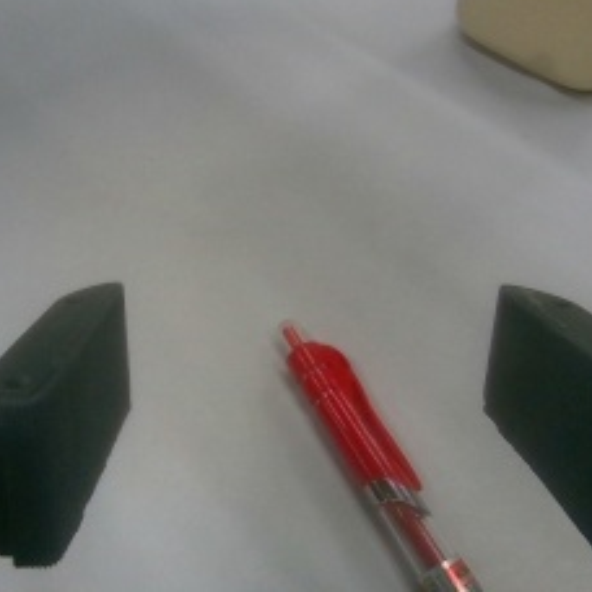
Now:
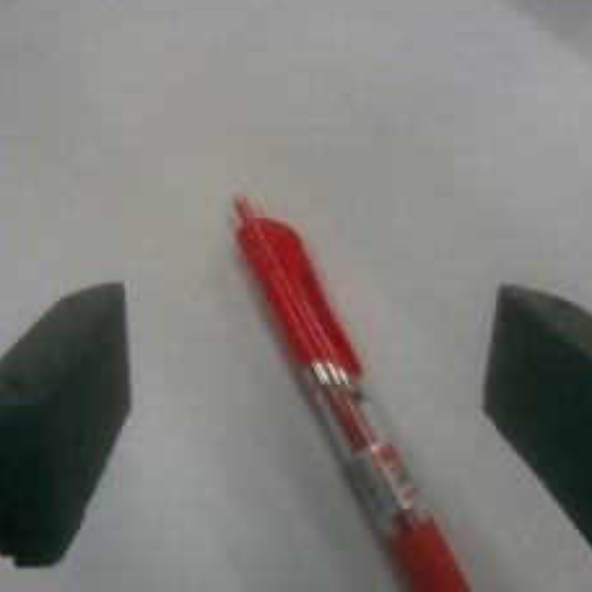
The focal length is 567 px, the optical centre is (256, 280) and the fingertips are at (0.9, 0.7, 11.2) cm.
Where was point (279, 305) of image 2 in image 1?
[334, 425]
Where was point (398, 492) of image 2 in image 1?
out of view
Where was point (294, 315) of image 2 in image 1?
[351, 434]
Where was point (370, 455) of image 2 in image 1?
[442, 572]
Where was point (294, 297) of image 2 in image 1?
[349, 416]
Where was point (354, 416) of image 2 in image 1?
[420, 532]
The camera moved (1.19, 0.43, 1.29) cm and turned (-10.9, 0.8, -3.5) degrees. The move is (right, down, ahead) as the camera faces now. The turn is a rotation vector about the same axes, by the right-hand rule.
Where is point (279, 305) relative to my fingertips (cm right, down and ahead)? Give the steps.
Match in image 1: (334, 425)
Lens distortion: small
Without the rotation = (334, 425) rotated by (10.9, -0.8, 3.5) degrees = (318, 318)
Parallax in x = 318 - 279 = 39 px
Pixels from centre = 318 - 256 = 62 px
Depth = (focal length * move right - pixels from centre * move ahead) / parallax = (567 * 1.19 - 62 * 1.29) / 39 = (674.73 - 79.98) / 39 = 594.75 / 39 = 15.2 cm
Right of the camera = (x - centre x) * depth / focal length = (279 - 256) * 15.2 / 567 = 0.6 cm
Down from the camera = (y - centre y) * depth / focal length = (305 - 280) * 15.2 / 567 = 0.7 cm
From the fingertips = (right, down, depth) - fingertips = (0.6, 0.7, 15.2) - (0.9, 0.7, 11.2) = (-0.3, 0.0, 4.0) cm
Between the fingers? no
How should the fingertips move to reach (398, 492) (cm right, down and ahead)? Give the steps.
Match in image 1: out of view, so can't triangulate
Depth ≈ 12.6 cm
Right of the camera = (x - centre x) * depth / focal length = (398 - 256) * 12.6 / 567 = 3.2 cm
Down from the camera = (y - centre y) * depth / focal length = (492 - 280) * 12.6 / 567 = 4.7 cm
From the fingertips = (right, down, depth) - fingertips = (3.2, 4.7, 12.6) - (0.9, 0.7, 11.2) = (2.3, 4.0, 1.4) cm
Between the fingers? no
